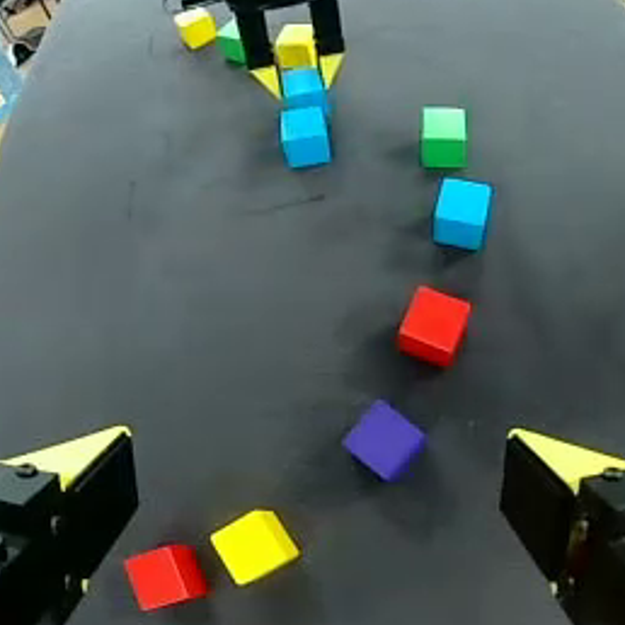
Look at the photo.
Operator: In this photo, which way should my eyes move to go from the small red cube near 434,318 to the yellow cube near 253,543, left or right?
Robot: left
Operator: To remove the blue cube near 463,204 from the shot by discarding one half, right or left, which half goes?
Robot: right
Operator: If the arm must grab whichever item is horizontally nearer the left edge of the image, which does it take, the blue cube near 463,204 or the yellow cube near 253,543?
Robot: the yellow cube
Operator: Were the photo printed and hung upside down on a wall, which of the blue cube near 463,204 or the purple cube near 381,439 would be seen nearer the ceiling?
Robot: the purple cube
